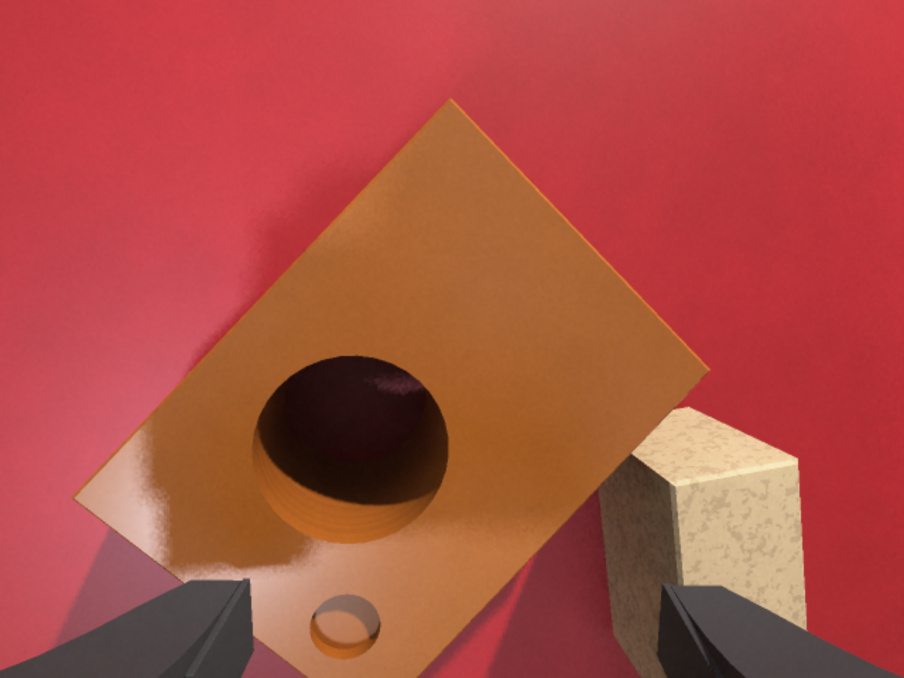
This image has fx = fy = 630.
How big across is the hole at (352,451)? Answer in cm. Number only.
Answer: 3.5
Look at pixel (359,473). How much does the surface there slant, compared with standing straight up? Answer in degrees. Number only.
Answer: 0
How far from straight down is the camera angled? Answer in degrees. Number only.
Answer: 11
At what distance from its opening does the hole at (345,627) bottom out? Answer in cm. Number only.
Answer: 0.3
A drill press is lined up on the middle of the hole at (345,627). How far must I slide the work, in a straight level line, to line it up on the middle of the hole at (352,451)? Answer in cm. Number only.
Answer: 3.4
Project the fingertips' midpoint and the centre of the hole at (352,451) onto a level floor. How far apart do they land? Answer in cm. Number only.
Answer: 2.6
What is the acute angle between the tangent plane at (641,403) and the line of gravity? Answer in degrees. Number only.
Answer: 90
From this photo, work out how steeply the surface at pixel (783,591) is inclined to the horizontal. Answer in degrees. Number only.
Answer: 0
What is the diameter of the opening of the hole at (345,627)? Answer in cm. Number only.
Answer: 1.3
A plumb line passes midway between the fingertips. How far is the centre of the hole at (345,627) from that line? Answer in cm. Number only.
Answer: 2.2
